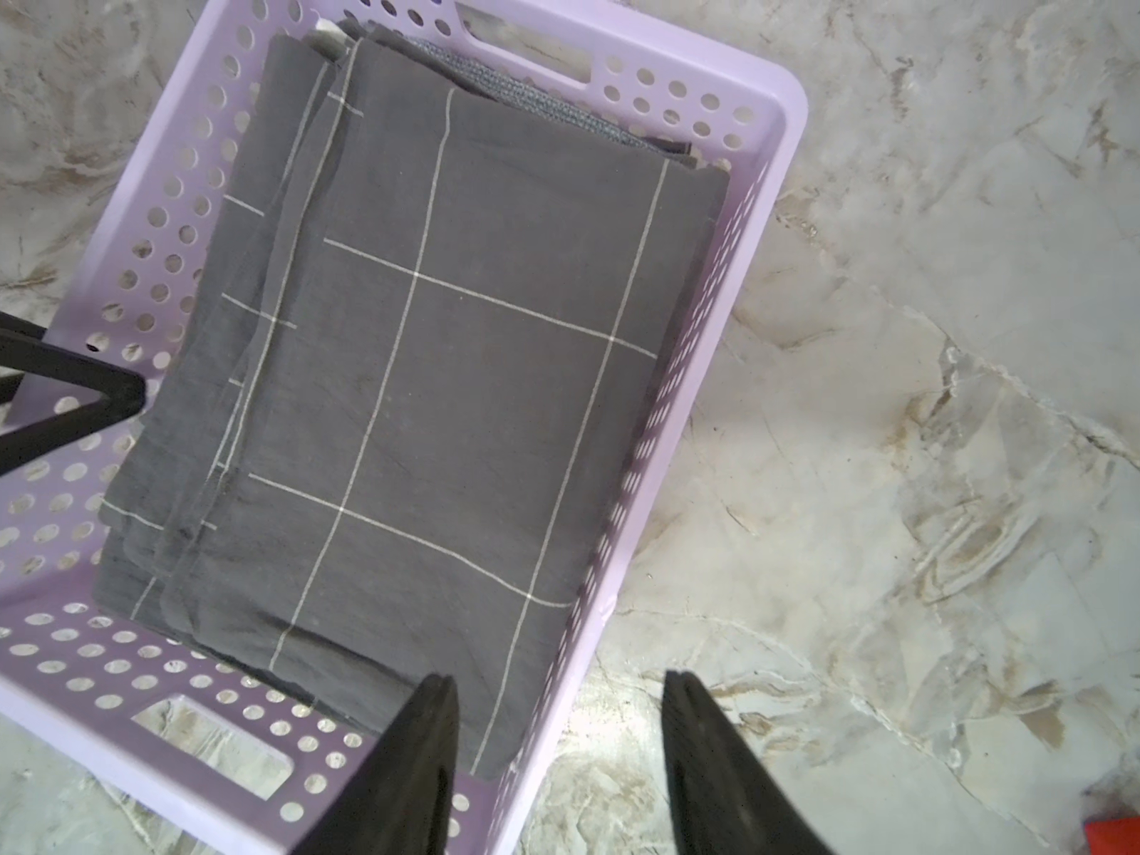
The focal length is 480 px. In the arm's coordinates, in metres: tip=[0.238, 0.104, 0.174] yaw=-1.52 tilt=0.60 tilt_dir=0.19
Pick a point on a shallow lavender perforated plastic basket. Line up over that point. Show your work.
Shallow lavender perforated plastic basket: pixel (58, 650)
Going straight down, the gripper lands at: (585, 610)
Error right in the image ≈ -0.218 m
Error up in the image ≈ -0.024 m
Image right, in the arm's axes = (cos(yaw), sin(yaw)) = (cos(-1.52), sin(-1.52)) = (0.051, -0.999)
Image up, in the arm's axes = (-sin(yaw), cos(yaw)) = (0.999, 0.051)
Move = error right × image right + error up × image up = -0.218 × (0.051, -0.999) + (-0.024) × (0.999, 0.051) = (-0.035, 0.217) m
Target = tip + move = (0.238, 0.104) + (-0.035, 0.217) = (0.203, 0.321) m
Length of the move = √((-0.035)² + 0.217²) = 0.220 m
Lined up before the move (within 0.02 m)? 0.220 ≥ 0.02, so no
